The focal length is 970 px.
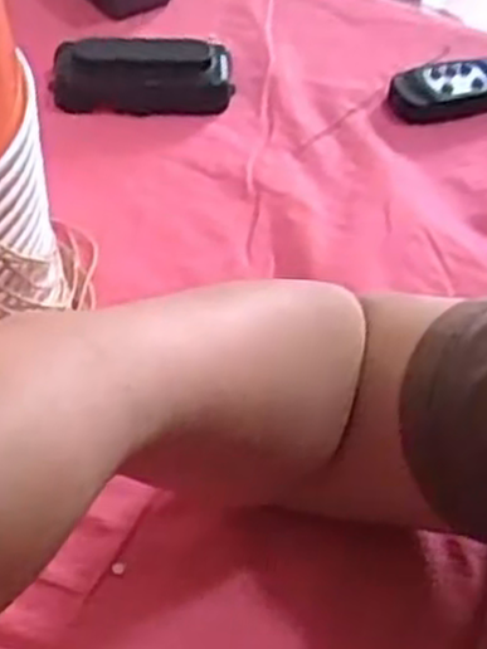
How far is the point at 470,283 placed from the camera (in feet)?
1.74

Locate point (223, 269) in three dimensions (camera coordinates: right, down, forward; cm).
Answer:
(-1.2, -2.8, 54.0)

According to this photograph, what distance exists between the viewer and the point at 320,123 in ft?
2.06

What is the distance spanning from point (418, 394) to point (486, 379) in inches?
1.09

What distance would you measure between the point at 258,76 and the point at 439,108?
0.12 meters

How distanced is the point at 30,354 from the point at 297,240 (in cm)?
32.9

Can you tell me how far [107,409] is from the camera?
231 millimetres

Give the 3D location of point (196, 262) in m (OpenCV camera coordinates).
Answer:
(-0.026, -0.032, 0.540)

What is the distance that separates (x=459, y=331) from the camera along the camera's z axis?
0.36 metres

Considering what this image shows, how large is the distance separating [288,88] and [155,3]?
5.48 inches

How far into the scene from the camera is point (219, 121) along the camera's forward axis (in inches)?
24.57

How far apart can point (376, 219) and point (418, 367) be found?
0.21m

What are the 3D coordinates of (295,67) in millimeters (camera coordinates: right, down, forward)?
(30, -161, 669)

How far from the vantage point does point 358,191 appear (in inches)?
22.63

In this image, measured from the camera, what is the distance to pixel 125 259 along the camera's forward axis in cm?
53.1

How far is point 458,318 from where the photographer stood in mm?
366

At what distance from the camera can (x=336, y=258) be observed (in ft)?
1.76

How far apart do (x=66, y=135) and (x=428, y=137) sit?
0.705ft

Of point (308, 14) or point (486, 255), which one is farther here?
point (308, 14)
